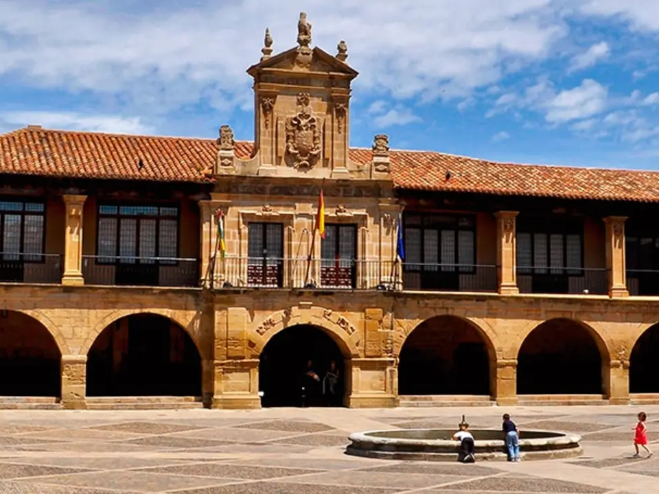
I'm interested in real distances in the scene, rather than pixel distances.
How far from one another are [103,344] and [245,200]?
21.8 ft

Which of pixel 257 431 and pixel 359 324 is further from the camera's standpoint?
pixel 359 324

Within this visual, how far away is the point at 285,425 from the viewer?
99.8 ft

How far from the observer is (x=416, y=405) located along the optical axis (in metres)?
36.6

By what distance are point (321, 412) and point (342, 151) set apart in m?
8.26

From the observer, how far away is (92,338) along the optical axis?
35025 millimetres

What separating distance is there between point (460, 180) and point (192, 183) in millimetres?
8748

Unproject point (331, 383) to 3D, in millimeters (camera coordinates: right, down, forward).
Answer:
(75, 4234, 37017)

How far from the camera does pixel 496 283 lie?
38780 mm

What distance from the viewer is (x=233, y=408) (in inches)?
1381

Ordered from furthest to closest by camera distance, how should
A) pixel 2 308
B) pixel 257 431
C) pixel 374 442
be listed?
pixel 2 308 > pixel 257 431 > pixel 374 442

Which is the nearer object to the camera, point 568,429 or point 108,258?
point 568,429

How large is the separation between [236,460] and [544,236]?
19.0m

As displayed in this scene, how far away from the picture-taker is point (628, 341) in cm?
3873

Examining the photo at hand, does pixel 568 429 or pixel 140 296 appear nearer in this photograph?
pixel 568 429

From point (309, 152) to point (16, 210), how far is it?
8.93 m

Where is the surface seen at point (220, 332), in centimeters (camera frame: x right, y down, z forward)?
(-320, 251, 3531)

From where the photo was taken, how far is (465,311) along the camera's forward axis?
3741 centimetres

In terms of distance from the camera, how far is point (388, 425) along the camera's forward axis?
30.5 m

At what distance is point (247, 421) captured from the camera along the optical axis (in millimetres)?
31352

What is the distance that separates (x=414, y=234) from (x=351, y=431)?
10881 mm

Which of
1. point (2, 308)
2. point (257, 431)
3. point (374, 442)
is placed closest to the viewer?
point (374, 442)

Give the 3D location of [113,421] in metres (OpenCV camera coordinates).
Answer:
(-5.50, 4.46, 30.73)
